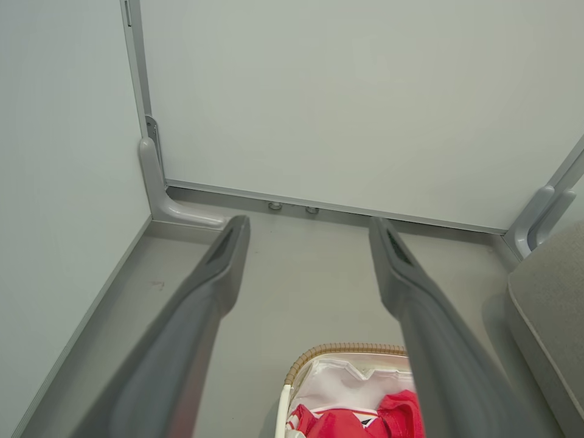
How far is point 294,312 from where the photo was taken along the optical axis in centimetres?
60.9

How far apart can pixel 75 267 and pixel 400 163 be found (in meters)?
0.652

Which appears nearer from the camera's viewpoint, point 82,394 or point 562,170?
point 82,394

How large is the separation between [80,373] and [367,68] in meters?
0.727

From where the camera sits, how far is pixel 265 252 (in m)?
0.719

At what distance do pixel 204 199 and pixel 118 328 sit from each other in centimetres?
39.1

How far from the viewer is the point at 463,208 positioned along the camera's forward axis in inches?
30.05

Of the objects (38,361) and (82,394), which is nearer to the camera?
(38,361)

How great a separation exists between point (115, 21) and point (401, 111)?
0.525 meters

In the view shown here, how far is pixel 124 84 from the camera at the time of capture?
45.0cm

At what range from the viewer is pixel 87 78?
1.208 ft

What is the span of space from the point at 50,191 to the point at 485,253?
0.988 m

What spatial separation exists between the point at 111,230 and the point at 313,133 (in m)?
0.432

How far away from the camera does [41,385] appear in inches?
14.74

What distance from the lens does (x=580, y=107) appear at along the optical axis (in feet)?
1.915

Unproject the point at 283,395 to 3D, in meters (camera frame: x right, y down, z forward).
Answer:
(-0.009, 0.204, 0.346)

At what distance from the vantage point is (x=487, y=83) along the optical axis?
563 mm

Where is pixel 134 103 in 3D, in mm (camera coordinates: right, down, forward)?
(-264, -195, 489)

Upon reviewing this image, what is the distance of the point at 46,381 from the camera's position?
0.381m

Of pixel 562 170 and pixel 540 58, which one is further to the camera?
pixel 562 170

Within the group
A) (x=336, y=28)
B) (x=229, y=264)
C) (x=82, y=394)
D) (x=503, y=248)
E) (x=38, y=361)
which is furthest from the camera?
(x=503, y=248)

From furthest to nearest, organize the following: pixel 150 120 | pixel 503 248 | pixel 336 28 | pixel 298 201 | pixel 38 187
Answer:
pixel 503 248 → pixel 298 201 → pixel 150 120 → pixel 336 28 → pixel 38 187

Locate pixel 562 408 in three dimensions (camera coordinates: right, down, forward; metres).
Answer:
(0.442, 0.312, 0.454)
